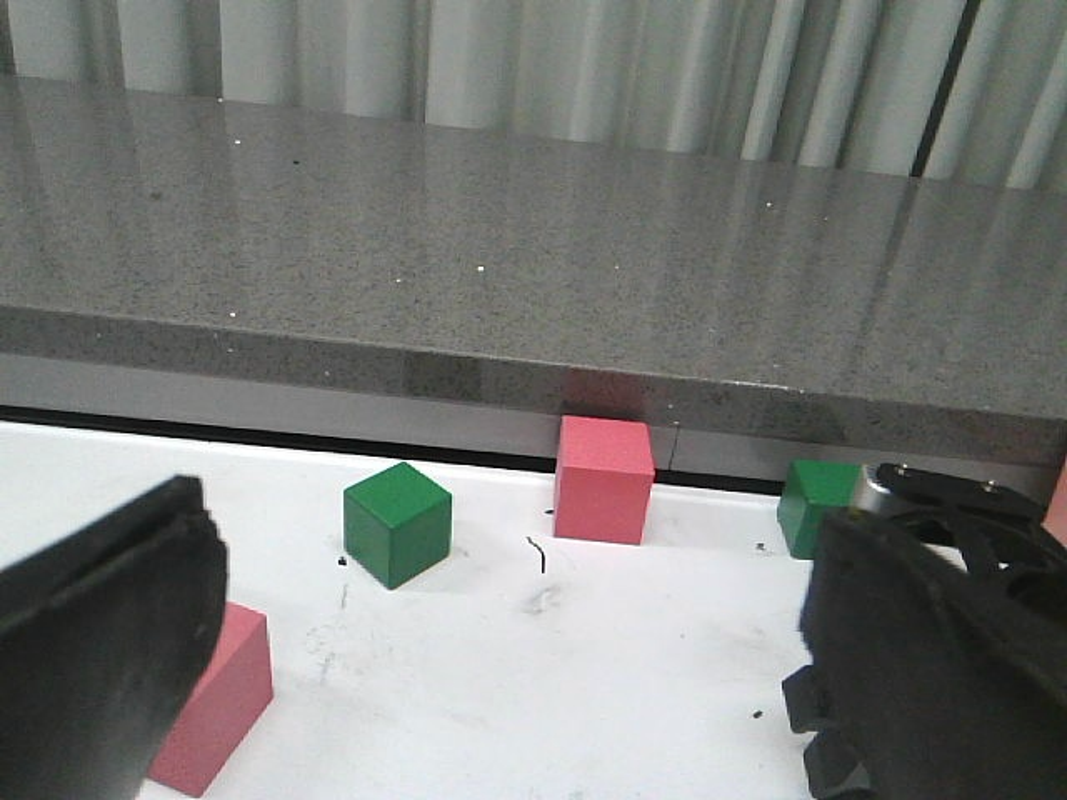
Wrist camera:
Prompt: If the green cube @ 397,512 stays put and the large pink-red cube @ 606,470 is nudged so they touch, which way is the large pink-red cube @ 606,470 nudged, left or right, as the camera sees it?
Response: Left

Prompt: Packing a shelf left to right in the order shown in the photo, does the green cube @ 397,512 go in after or before the large pink-red cube @ 606,470?
Response: Before

